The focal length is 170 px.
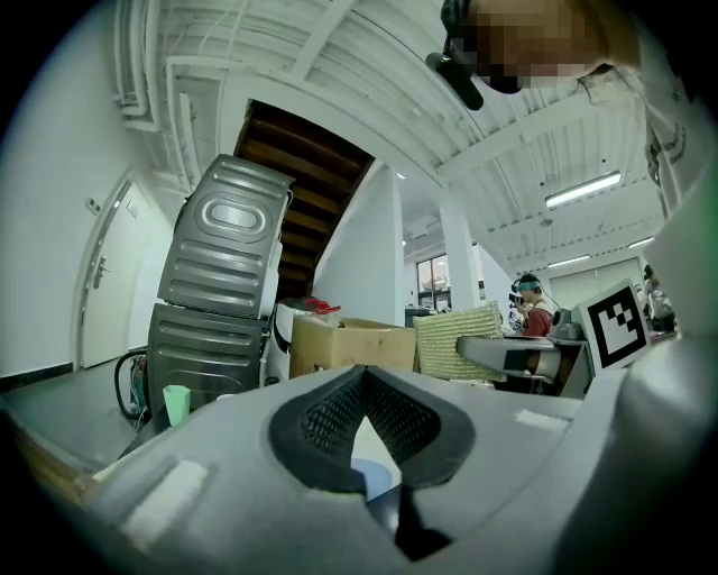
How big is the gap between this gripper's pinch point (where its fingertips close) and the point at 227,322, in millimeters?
766

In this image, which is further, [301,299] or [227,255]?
[301,299]

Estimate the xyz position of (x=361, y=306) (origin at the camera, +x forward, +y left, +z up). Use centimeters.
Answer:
(144.5, -0.2, -20.2)

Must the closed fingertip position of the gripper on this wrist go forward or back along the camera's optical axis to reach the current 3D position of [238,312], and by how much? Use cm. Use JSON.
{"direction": "forward", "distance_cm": 52.4}

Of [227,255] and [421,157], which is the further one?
[421,157]

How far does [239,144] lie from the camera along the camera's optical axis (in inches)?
40.75

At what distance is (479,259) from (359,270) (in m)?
4.519

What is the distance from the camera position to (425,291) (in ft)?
14.029

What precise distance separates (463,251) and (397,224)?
2.727ft

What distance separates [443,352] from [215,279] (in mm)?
838

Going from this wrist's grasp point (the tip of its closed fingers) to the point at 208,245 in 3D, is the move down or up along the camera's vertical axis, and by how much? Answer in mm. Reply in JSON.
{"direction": "up", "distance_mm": 218}

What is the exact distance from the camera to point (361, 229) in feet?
5.512

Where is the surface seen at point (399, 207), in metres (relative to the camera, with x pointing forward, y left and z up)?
(1.389, -0.334, 0.657)

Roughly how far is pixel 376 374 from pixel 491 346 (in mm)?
129

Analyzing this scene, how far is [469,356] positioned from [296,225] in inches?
77.58

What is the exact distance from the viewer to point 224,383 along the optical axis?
54.0cm

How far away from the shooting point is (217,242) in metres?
0.616

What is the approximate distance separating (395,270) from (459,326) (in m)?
1.040

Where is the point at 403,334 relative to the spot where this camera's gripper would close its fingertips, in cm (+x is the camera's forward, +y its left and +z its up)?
(70.0, -19.9, -20.3)

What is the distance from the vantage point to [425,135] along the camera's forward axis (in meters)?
1.283

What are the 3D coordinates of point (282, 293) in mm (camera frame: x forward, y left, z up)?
(2427, 1202, -168)

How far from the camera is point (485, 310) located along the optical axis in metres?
0.165

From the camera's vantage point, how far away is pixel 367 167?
60.26 inches

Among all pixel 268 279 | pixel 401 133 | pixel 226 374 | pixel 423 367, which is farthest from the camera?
pixel 401 133

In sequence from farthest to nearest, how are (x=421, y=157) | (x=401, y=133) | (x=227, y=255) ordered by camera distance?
(x=421, y=157)
(x=401, y=133)
(x=227, y=255)

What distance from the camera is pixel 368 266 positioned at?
4.837ft

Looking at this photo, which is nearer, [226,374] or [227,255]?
[226,374]
